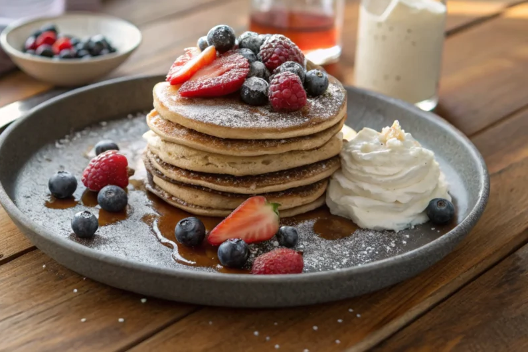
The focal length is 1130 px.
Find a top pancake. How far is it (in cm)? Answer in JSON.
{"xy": [250, 116], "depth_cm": 63.5}
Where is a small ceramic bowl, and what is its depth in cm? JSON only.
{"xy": [74, 28], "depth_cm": 85.4}
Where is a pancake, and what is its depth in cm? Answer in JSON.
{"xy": [236, 144], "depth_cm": 63.4}
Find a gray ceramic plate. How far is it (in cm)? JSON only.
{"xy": [146, 213], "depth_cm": 64.3}
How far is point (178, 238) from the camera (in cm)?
61.0
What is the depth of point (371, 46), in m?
0.782
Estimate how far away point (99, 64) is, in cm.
78.9
